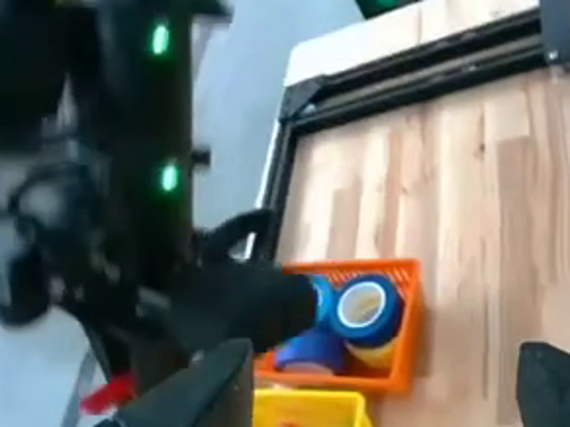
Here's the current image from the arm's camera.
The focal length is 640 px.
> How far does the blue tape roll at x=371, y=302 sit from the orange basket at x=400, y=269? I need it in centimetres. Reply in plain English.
Roughly 3.8 cm.
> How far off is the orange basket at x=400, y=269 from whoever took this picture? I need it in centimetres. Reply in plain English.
That's 54.4 cm.
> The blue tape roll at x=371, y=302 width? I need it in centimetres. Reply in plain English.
Somewhere near 5.7 cm.
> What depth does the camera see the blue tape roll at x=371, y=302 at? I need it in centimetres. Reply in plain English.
53.9 cm, roughly.
